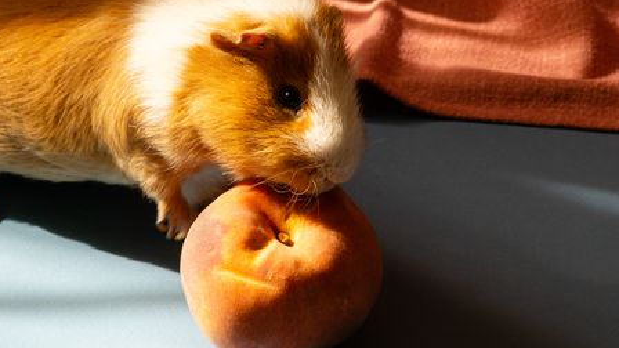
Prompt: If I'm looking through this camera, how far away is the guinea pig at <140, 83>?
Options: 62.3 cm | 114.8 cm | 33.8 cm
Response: 62.3 cm

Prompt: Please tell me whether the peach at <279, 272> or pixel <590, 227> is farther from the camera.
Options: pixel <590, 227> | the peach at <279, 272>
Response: pixel <590, 227>

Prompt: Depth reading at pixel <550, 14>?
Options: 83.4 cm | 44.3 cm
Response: 83.4 cm

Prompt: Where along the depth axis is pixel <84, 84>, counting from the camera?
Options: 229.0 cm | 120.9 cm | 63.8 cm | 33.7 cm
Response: 63.8 cm

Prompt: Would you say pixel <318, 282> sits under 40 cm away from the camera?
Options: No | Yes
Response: No

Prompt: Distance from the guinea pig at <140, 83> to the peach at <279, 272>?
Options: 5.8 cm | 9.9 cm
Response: 9.9 cm

